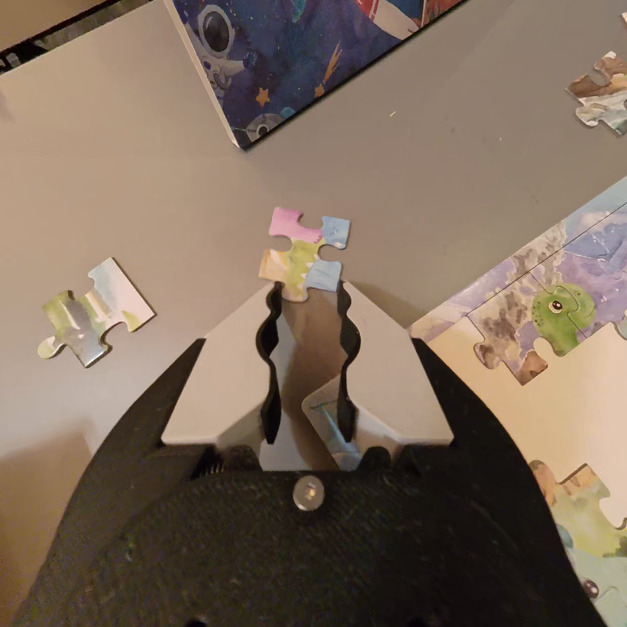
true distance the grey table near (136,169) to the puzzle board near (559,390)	28.1 centimetres.
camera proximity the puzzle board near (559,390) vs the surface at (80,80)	The puzzle board near (559,390).
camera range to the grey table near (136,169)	16.6 centimetres.
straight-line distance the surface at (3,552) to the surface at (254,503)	18.6 centimetres.
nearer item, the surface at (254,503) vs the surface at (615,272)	The surface at (254,503).
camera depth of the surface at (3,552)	13.2 centimetres.
